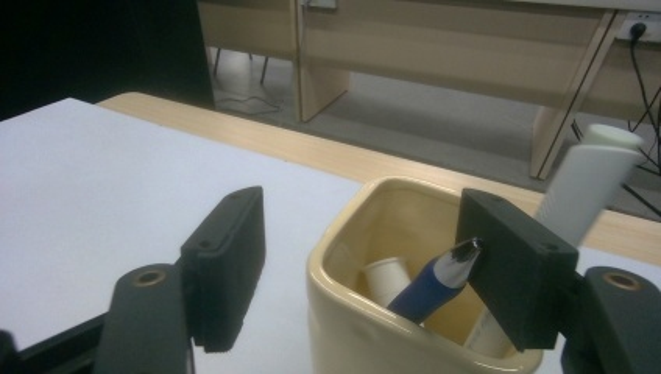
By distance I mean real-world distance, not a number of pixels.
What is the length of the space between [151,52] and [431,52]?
1.111 meters

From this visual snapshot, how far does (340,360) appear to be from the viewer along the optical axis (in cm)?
14.0

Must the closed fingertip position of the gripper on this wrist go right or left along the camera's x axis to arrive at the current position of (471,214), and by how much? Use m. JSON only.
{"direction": "right", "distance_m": 0.030}

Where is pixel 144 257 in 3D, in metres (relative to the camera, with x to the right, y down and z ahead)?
(-0.150, 0.057, 0.272)

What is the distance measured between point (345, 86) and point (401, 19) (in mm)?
841

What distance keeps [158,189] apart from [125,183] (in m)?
0.039

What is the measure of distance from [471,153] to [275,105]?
1.168 meters

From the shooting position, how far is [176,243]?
28.5 cm

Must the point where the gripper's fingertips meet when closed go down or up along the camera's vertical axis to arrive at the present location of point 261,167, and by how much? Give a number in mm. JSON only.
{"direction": "up", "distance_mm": 28}

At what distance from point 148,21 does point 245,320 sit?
4.229 ft

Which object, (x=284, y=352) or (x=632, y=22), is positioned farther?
(x=632, y=22)

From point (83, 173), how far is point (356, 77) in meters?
2.332

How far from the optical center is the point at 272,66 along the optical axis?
8.582 feet

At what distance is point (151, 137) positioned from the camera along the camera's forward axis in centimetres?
42.2

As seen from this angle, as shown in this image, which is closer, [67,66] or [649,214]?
[67,66]

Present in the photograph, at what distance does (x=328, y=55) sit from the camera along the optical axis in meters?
1.630

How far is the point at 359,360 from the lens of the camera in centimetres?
13.1

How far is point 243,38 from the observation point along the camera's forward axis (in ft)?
5.685

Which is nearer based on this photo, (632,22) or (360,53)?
(632,22)

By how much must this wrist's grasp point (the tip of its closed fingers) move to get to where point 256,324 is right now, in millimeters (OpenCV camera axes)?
(-58, 86, 115)

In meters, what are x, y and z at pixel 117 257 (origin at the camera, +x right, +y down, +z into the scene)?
(-0.171, 0.057, 0.271)

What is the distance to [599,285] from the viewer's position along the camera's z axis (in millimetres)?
61

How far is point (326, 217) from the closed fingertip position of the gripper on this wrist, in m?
0.202

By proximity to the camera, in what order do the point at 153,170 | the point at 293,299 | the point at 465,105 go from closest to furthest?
the point at 293,299 → the point at 153,170 → the point at 465,105

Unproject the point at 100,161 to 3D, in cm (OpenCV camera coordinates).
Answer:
(-25.9, -2.9, 38.1)

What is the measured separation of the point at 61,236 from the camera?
0.289m

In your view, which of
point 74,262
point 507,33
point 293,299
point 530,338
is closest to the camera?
point 530,338
